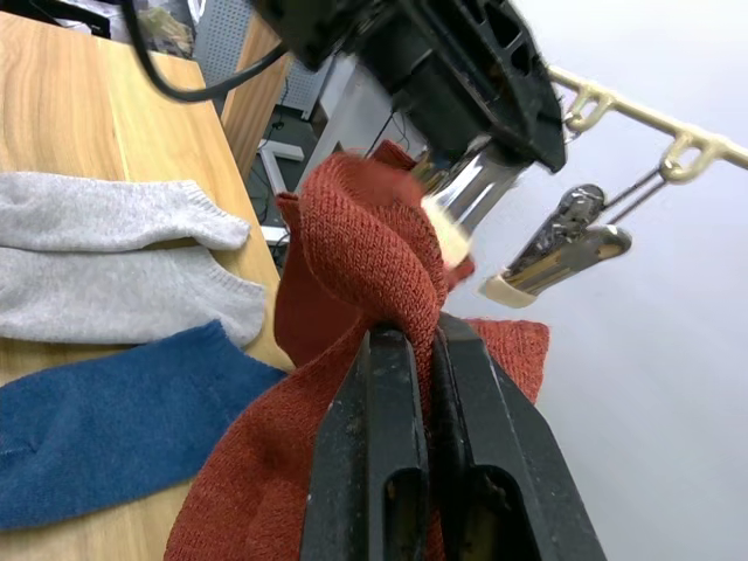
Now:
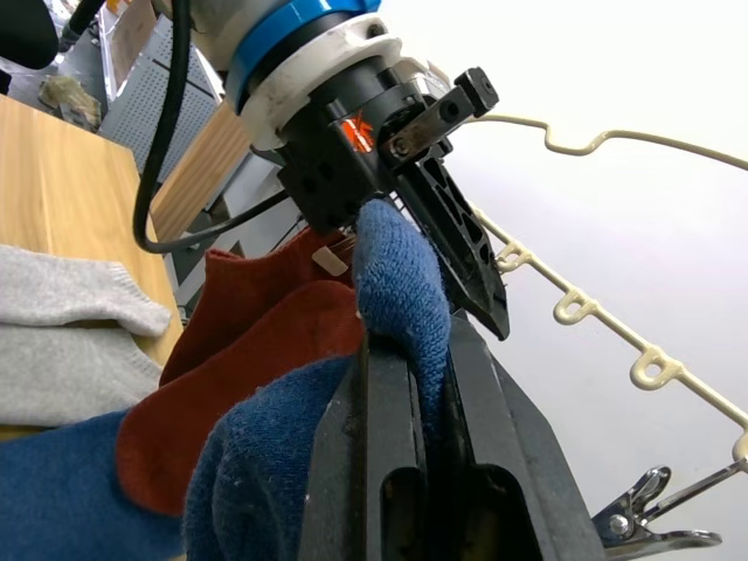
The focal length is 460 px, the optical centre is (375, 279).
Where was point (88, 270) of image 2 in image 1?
[162, 192]
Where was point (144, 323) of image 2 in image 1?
[217, 237]
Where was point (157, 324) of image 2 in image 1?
[233, 237]
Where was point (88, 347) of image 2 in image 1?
[169, 267]
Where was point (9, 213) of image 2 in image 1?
[87, 147]
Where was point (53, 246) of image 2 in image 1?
[129, 172]
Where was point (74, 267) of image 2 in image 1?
[149, 190]
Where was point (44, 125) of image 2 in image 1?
[109, 53]
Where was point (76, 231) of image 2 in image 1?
[150, 156]
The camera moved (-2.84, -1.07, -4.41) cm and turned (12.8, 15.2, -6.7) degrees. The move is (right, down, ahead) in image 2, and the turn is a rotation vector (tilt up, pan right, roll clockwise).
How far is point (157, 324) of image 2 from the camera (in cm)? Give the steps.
Same point in image 1: (233, 237)
Lens distortion: small
Corrected for the turn = (233, 237) rotated by (-12.8, -15.2, 6.7) degrees = (84, 316)
Disparity in x = 84 − 157 = -73 px
Pixels from centre = 84 − 375 = -291 px
Depth = (focal length × move right − pixels from centre × move ahead) ÷ disparity = (460 × (-2.84) − (-291) × (-4.41)) ÷ (-73) = (-1306.4 − 1283.31) ÷ (-73) = -2589.71 ÷ (-73) = 35.5 cm
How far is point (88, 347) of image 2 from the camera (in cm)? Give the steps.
Same point in image 1: (169, 267)
Lens distortion: small
Corrected for the turn = (169, 267) rotated by (-12.8, -15.2, 6.7) degrees = (-10, 341)
Disparity in x = -10 − 88 = -98 px
Pixels from centre = -10 − 375 = -385 px
Depth = (focal length × move right − pixels from centre × move ahead) ÷ disparity = (460 × (-2.84) − (-385) × (-4.41)) ÷ (-98) = (-1306.4 − 1697.85) ÷ (-98) = -3004.25 ÷ (-98) = 30.7 cm
